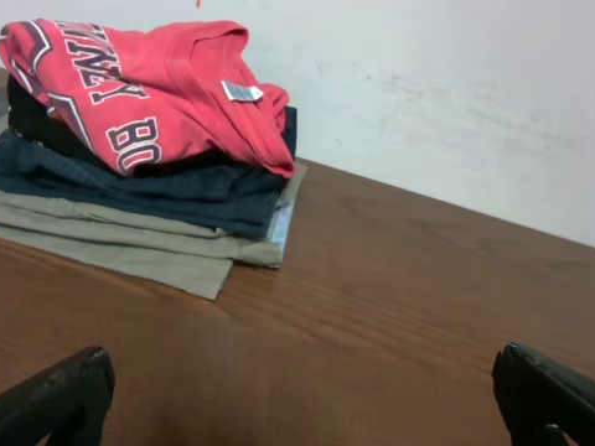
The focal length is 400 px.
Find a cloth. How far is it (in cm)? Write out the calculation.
Location: (130, 84)
Edge pixels: (35, 96), (288, 100)
Apparent span = sqrt((288 - 35)^2 + (100 - 96)^2) = 253 px
Actual span: about 22.9 cm
Depth = focal length * actual span / apparent span = 400 * 22.9 / 253 = 36.2 cm
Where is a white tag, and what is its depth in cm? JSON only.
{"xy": [241, 93], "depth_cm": 38.0}
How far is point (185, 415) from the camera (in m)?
0.243
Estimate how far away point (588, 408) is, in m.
0.066
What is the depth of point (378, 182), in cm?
62.2
